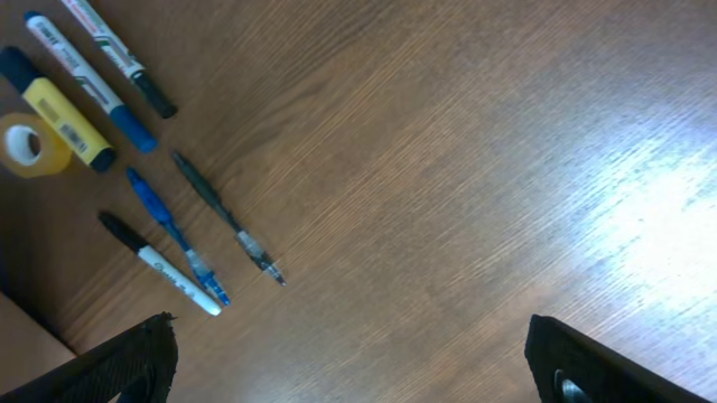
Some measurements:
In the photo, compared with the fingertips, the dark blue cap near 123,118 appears higher.
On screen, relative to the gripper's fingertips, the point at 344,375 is lower.
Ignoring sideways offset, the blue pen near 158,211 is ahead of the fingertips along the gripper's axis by 203mm.
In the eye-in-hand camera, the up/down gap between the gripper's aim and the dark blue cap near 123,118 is 11mm up.
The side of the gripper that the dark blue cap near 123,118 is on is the left.
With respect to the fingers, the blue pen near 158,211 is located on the left.
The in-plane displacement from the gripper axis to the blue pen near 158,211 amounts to 168mm left and 64mm down.
